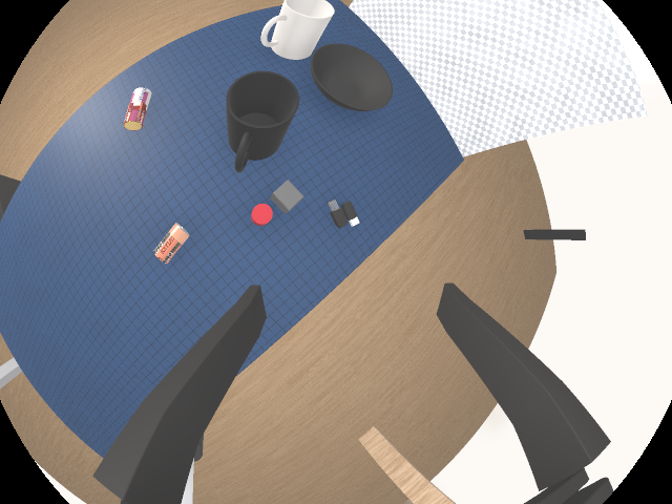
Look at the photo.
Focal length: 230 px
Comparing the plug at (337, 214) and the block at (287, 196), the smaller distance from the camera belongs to the block.
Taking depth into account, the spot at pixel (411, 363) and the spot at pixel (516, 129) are 70.6 inches apart.
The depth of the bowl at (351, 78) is 13.7 inches.
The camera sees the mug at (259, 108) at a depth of 11.0 inches.
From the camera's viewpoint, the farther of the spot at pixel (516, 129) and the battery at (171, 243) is the spot at pixel (516, 129).
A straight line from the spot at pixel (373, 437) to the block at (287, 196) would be 80.2 inches long.
